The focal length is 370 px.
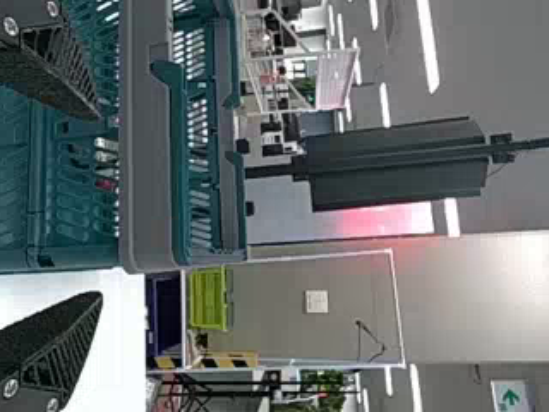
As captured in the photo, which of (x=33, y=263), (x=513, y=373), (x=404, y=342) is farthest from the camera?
(x=513, y=373)

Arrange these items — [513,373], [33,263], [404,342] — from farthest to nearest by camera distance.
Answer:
[513,373]
[404,342]
[33,263]

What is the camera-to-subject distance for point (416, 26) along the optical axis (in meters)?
5.361

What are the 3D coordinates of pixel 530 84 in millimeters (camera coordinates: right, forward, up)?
(2069, 3162, 982)

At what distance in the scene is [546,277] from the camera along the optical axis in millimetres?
2720

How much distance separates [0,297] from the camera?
1.240 ft

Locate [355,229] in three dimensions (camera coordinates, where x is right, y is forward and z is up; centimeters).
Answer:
(63.4, 299.9, -18.3)

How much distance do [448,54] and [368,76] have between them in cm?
319.9

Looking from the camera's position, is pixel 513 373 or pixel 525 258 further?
pixel 513 373

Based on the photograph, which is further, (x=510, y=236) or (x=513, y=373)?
(x=513, y=373)

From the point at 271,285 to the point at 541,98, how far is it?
256.0 cm

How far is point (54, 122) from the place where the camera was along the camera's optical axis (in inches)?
12.50

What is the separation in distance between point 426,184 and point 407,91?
442.9 cm

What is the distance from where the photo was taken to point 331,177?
1817mm

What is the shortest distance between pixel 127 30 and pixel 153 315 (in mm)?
2226

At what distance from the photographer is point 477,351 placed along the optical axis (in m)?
2.712

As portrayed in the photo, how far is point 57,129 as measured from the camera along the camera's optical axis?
0.319 metres

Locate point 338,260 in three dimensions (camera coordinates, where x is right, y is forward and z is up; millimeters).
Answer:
(464, 2780, -397)

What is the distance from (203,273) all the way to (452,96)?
357.9cm

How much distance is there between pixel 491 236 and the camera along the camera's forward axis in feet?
9.088

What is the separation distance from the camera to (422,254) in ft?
9.164

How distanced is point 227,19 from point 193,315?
2.081 metres

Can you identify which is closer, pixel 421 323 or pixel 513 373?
pixel 421 323
